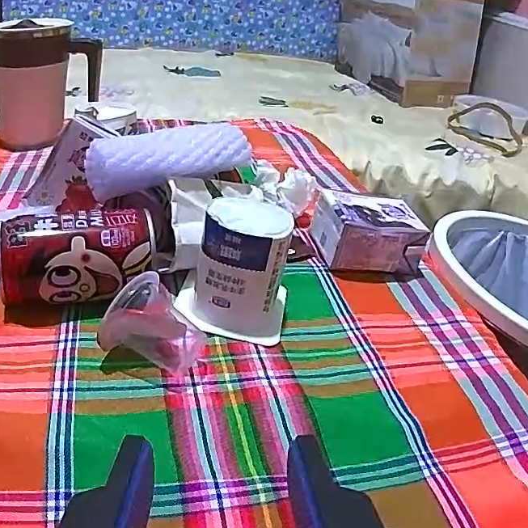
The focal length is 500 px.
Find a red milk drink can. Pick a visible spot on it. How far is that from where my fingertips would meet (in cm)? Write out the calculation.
Where the fingertips would meet: pixel (224, 450), depth: about 13.1 cm
Red milk drink can: pixel (57, 259), depth: about 24.3 cm
Forward = object depth - fingertip depth = 24.3 - 13.1 = 11.2 cm
Right of the fingertips: about -8.5 cm
Down from the fingertips: about -6.6 cm
Distance = sqrt(forward^2 + right^2 + down^2) = sqrt(11.2^2 + (-8.5)^2 + (-6.6)^2) = 15.5 cm
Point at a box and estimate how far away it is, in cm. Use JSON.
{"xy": [358, 233], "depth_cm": 30.8}
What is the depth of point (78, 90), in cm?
100.4
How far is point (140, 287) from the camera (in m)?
0.224
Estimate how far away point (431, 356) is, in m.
0.268
